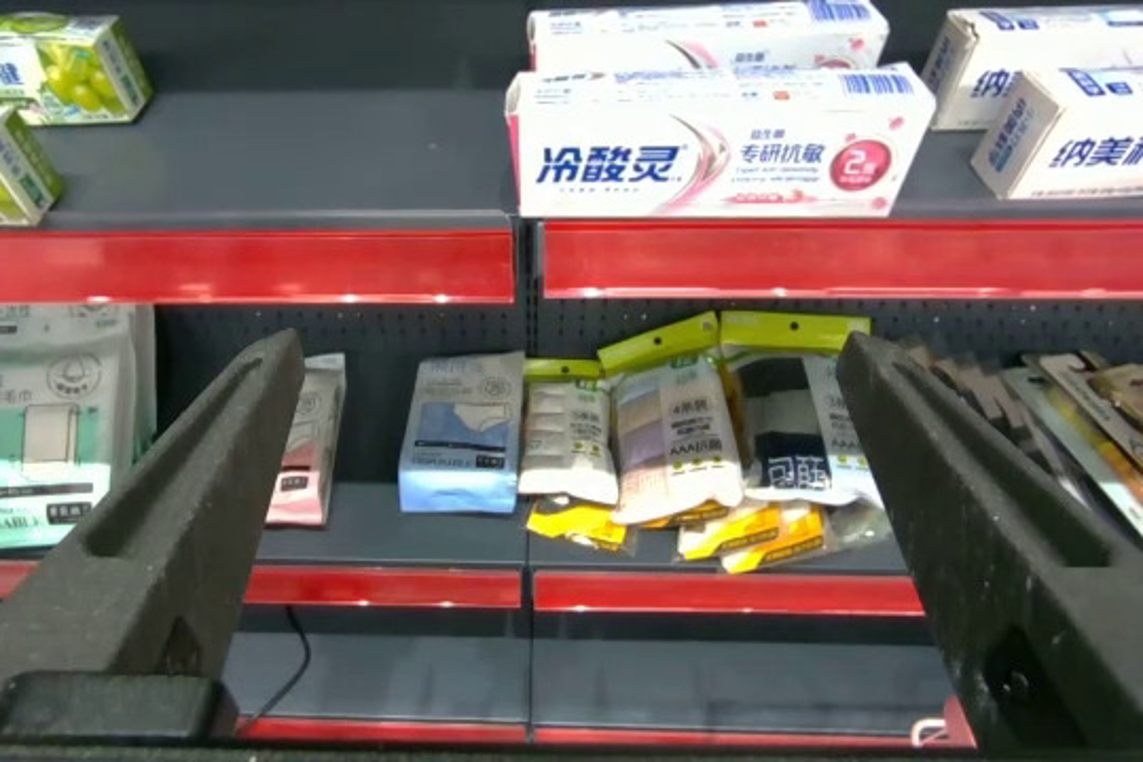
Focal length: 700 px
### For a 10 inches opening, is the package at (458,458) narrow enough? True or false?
true

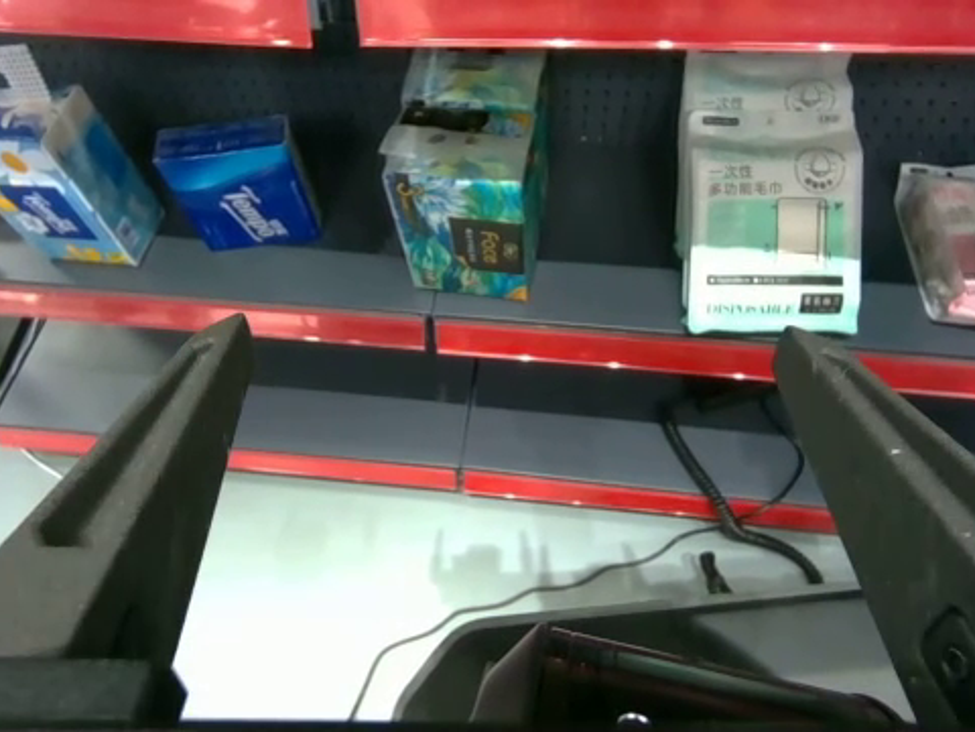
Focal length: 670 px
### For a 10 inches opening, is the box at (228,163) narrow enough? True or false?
true

